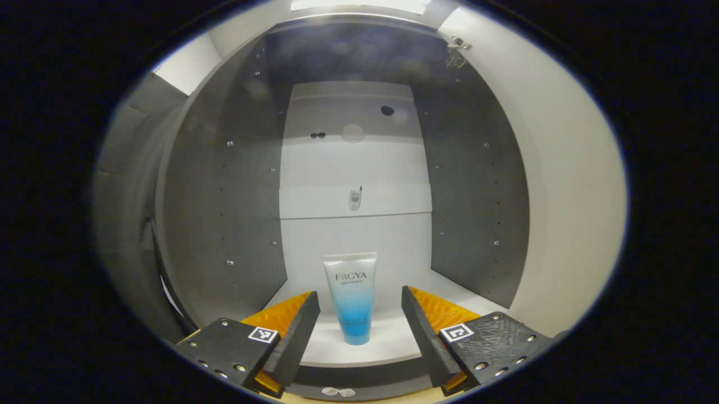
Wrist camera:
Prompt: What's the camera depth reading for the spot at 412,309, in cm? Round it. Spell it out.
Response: Ten centimetres

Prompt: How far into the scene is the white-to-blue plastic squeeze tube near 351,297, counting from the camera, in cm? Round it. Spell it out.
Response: Fifteen centimetres

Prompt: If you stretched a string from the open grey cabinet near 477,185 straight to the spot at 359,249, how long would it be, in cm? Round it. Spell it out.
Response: Twenty-eight centimetres

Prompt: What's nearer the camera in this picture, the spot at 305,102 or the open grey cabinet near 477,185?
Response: The open grey cabinet near 477,185

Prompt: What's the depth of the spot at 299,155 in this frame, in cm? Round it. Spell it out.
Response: Forty centimetres

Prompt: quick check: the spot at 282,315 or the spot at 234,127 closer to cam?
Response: The spot at 282,315

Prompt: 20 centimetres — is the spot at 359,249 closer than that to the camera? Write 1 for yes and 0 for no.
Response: 0

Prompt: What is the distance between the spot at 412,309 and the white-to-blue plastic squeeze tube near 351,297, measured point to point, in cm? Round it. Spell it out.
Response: Seven centimetres

